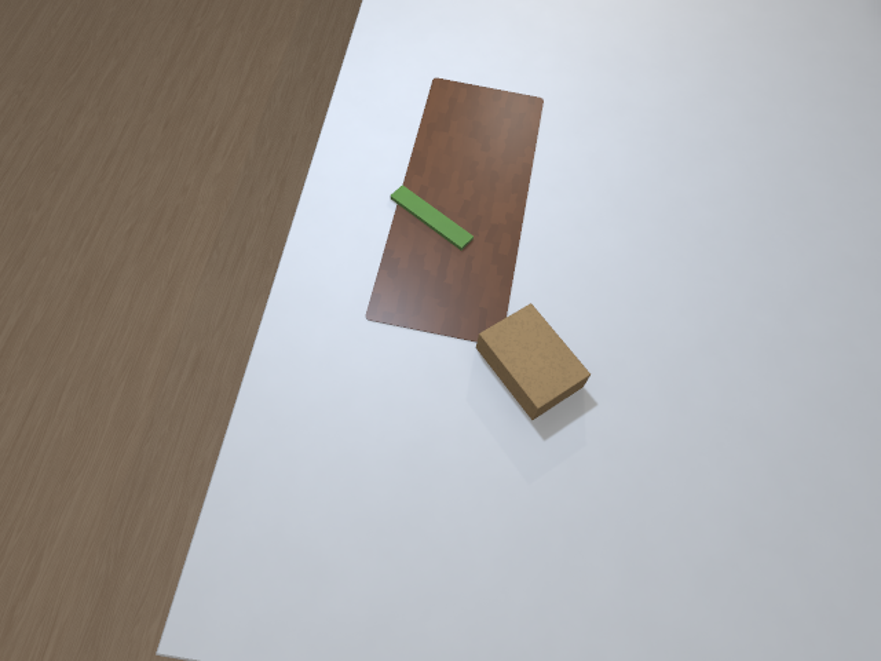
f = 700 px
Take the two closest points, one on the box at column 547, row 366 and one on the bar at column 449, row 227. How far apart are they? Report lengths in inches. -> around 6 inches
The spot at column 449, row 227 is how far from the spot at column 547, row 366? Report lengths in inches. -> around 12 inches
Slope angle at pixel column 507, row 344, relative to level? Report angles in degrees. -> around 0 deg
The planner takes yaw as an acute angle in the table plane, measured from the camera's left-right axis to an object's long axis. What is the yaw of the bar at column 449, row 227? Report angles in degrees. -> around 40 deg
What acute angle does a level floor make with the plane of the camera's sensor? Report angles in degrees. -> around 29 deg
